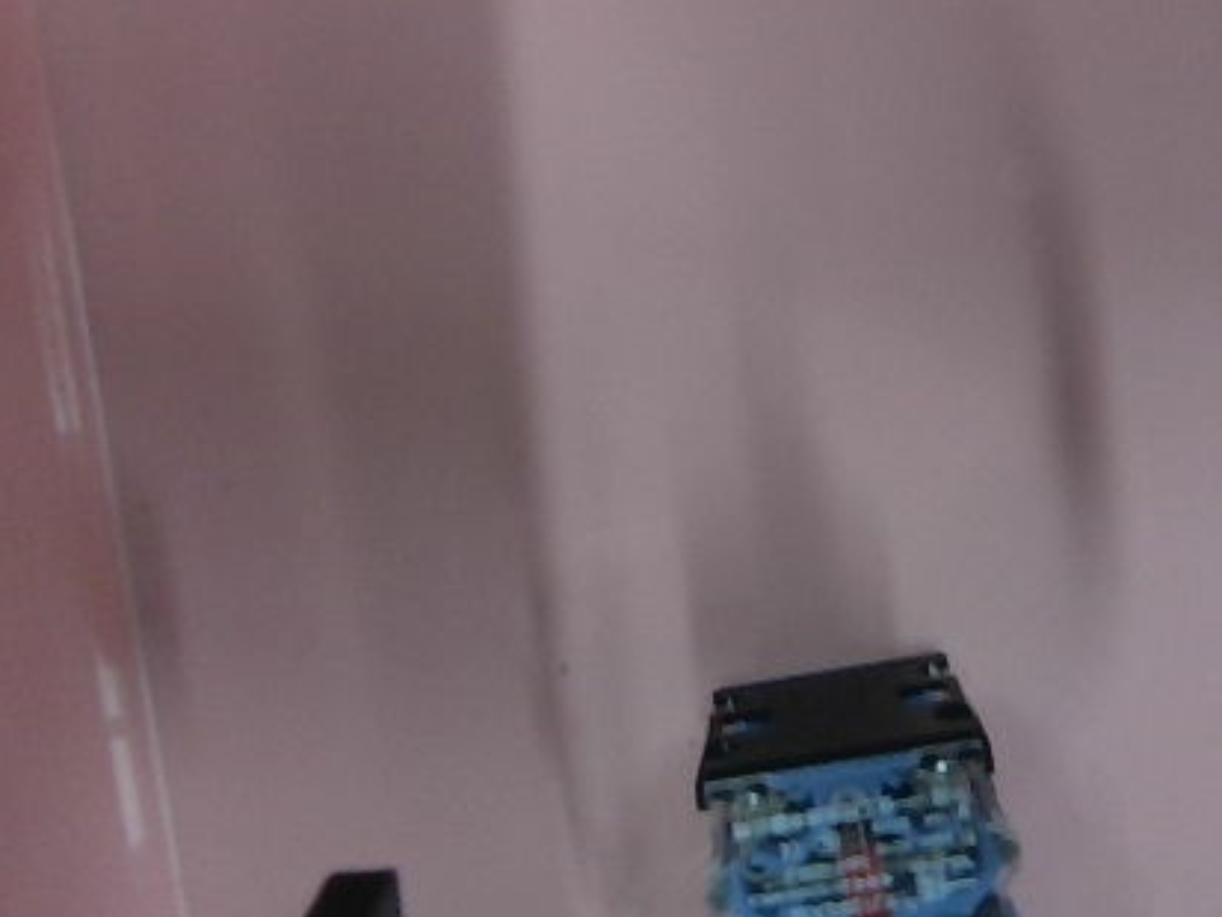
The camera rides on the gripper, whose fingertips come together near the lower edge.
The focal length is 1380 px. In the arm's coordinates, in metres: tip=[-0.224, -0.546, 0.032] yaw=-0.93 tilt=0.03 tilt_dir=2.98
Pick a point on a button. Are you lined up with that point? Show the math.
Button: at (859, 856)
Where the gripper would land: (812, 895)
Offset right in the picture: about 0.006 m
Offset up in the picture: about 0.004 m
Picture right, in the arm's axes = (cos(yaw), sin(yaw)) = (cos(-0.93), sin(-0.93)) = (0.598, -0.802)
Picture up, in the arm's axes = (-sin(yaw), cos(yaw)) = (0.802, 0.598)
Move = offset right * picture right + offset up * picture up = 0.006 * (0.598, -0.802) + 0.004 * (0.802, 0.598) = (0.007, -0.002) m
Target = tip + move = (-0.224, -0.546) + (0.007, -0.002) = (-0.217, -0.548) m
Length of the move = sqrt(0.007^2 + (-0.002)^2) = 0.007 m
Lined up (within 0.02 m)? 0.007 < 0.02, so yes
